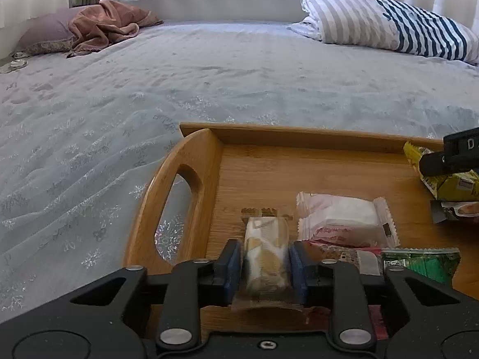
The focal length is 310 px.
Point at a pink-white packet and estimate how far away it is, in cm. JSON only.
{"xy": [341, 217], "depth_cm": 18.3}
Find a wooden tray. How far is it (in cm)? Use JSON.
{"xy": [204, 145], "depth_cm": 25.2}
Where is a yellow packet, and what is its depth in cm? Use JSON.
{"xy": [458, 186], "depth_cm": 20.3}
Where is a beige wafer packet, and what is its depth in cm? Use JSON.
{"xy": [265, 260], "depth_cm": 13.6}
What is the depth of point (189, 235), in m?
0.176
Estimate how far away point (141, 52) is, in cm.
70.1
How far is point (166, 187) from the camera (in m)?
0.180
